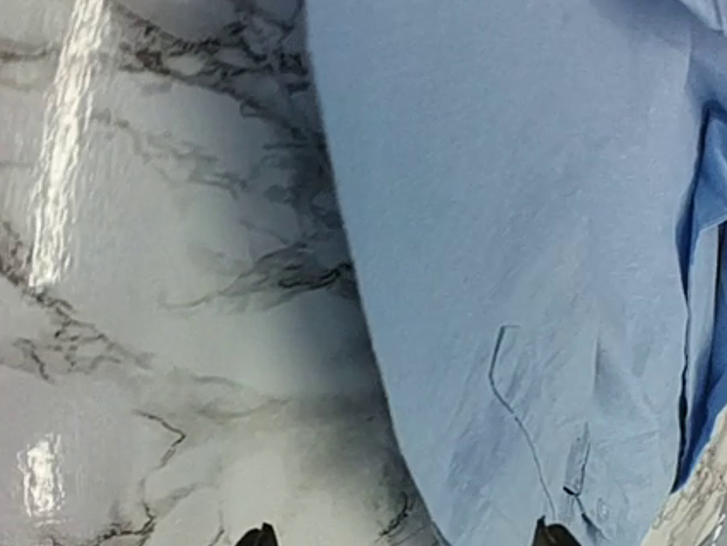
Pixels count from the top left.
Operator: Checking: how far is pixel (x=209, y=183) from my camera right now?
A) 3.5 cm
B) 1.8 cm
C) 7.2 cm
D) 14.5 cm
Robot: D
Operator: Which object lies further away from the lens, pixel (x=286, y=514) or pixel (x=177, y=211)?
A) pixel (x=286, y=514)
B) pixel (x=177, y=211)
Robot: A
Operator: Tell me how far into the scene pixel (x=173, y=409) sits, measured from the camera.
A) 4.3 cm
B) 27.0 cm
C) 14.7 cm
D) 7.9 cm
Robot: C
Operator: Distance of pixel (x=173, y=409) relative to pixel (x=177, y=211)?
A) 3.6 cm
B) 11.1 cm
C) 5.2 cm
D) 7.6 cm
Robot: C
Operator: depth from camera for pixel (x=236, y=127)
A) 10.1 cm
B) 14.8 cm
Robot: B
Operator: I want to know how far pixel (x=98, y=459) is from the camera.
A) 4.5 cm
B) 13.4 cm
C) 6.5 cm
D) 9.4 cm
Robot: B
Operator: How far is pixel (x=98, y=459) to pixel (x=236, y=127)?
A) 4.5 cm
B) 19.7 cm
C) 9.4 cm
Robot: C
